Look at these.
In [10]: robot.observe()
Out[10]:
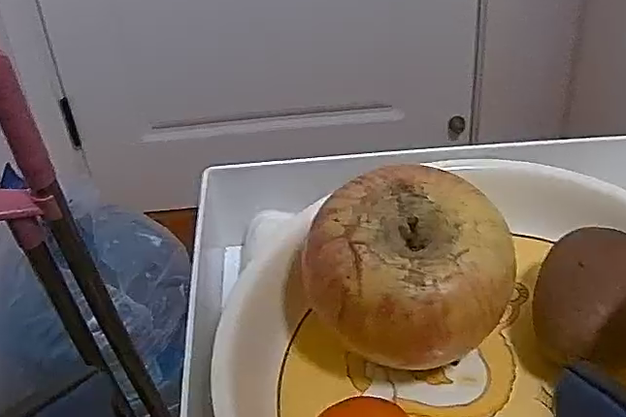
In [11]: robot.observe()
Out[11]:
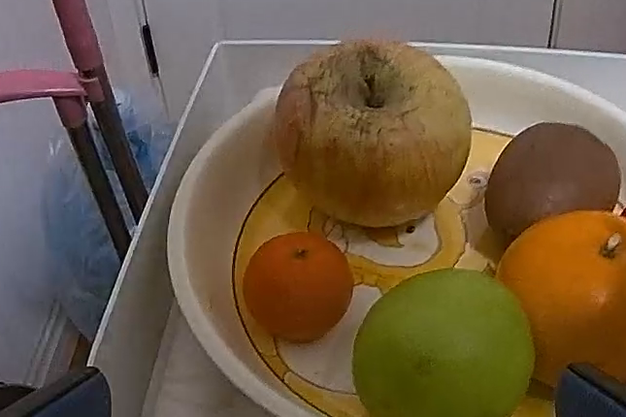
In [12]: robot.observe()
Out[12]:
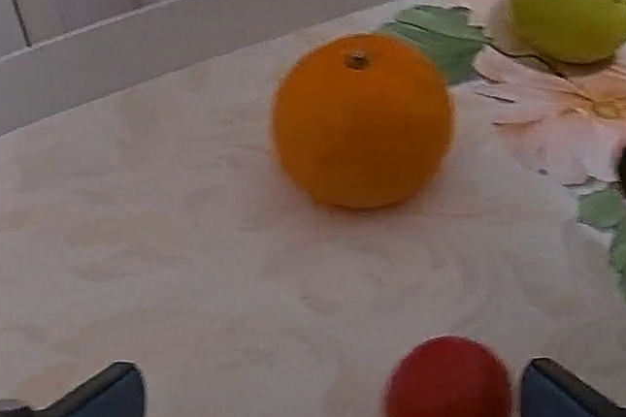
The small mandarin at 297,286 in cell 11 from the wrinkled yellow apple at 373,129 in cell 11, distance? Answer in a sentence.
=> A string stretched from the small mandarin at 297,286 in cell 11 to the wrinkled yellow apple at 373,129 in cell 11 would measure 59 millimetres.
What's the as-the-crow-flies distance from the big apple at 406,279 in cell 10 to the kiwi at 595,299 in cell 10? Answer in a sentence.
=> distance from the big apple at 406,279 in cell 10 to the kiwi at 595,299 in cell 10 is roughly 72 millimetres
